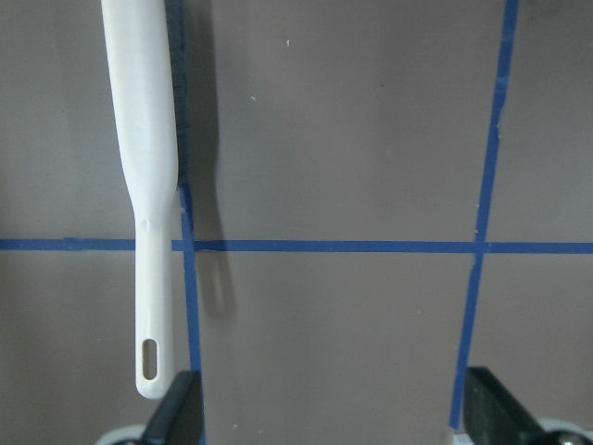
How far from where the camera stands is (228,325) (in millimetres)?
377

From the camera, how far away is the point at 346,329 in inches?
15.02

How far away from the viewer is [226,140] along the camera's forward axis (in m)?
0.334

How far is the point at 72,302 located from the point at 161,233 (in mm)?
141

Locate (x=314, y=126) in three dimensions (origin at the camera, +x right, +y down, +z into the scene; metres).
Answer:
(0.010, -0.072, 0.333)

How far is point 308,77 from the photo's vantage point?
323mm

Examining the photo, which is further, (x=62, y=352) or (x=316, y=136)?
(x=62, y=352)

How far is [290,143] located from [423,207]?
0.399 ft

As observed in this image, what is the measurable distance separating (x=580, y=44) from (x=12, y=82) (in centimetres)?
42.8

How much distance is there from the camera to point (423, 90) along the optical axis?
32.8 cm

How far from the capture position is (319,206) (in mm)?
350

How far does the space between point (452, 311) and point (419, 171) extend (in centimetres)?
13.2

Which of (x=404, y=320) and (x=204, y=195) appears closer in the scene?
(x=204, y=195)

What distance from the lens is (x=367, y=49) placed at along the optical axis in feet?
1.046

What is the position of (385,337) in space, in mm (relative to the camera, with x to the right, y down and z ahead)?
(75, 106, 385)

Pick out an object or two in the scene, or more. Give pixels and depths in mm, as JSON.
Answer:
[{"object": "brush", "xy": [148, 184], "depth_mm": 284}]

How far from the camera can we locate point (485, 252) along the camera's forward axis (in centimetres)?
36.6

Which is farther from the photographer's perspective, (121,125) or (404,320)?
(404,320)
